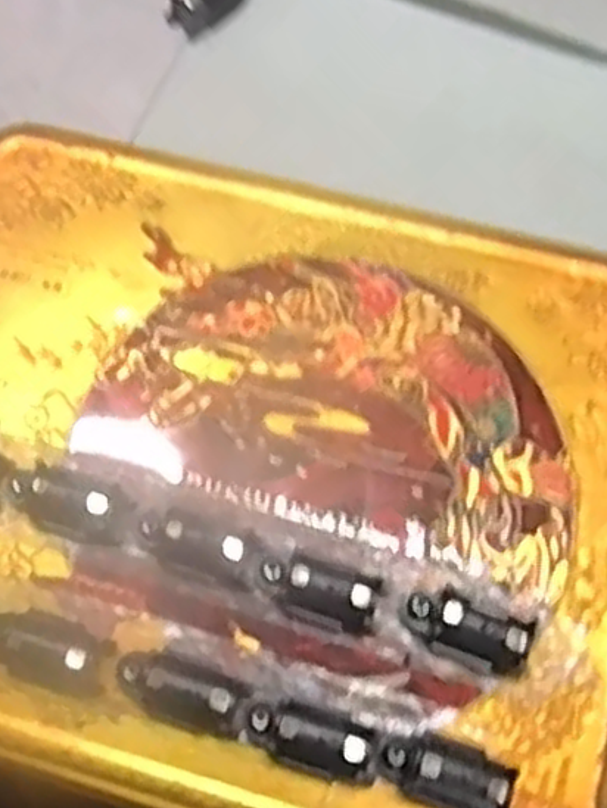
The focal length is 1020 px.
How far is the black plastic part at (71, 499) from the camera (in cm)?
29.4
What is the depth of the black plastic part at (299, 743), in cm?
27.4
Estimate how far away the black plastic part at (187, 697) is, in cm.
27.3
